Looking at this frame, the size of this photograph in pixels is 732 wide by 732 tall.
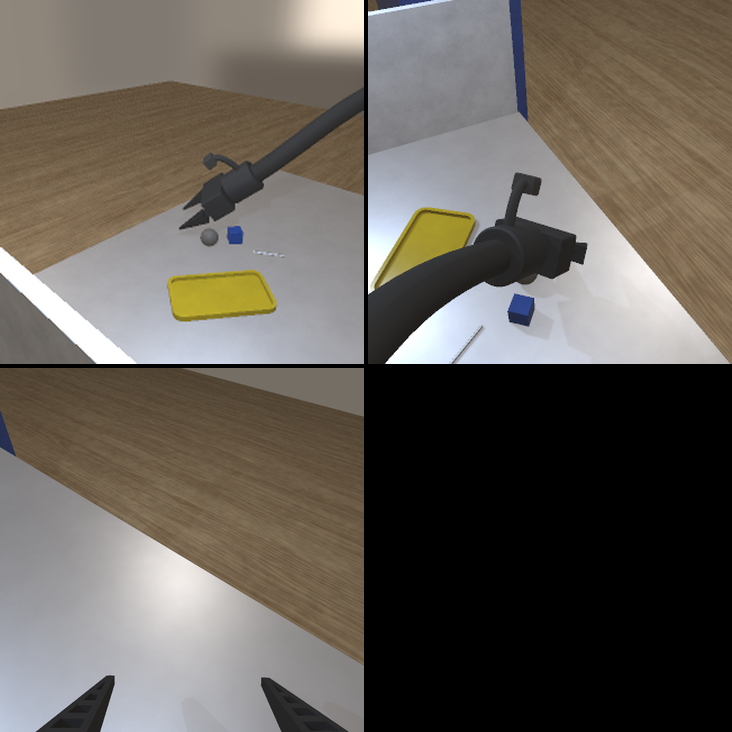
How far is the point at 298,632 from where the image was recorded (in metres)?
0.233

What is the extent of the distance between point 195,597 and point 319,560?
4.335ft

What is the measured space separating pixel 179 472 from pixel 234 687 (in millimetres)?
1813

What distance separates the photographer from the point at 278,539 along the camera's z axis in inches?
57.30

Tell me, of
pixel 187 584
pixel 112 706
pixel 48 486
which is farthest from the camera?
pixel 48 486

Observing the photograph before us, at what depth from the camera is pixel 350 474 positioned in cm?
217.4

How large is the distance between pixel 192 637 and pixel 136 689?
0.195 ft

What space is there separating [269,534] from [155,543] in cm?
129.9

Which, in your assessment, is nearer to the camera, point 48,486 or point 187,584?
point 187,584

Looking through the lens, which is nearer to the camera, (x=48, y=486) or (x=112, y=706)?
(x=112, y=706)

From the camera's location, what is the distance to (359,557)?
142.6cm

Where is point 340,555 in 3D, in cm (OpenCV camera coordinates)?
(84.8, 3.1, 141.8)

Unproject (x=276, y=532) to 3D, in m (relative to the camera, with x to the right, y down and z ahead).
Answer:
(0.533, -0.099, 1.500)

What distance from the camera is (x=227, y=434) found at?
2.524 m

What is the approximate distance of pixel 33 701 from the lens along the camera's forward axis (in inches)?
6.75

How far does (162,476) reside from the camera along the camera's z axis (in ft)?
5.966

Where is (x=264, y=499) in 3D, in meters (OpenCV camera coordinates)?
(0.537, -0.329, 1.738)

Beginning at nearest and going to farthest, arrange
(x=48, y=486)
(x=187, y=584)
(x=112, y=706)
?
(x=112, y=706) → (x=187, y=584) → (x=48, y=486)

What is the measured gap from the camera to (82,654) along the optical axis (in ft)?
0.646

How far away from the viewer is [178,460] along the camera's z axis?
201.1cm

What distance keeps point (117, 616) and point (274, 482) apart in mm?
1942

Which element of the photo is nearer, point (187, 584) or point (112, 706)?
point (112, 706)

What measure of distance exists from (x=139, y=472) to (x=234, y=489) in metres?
0.662
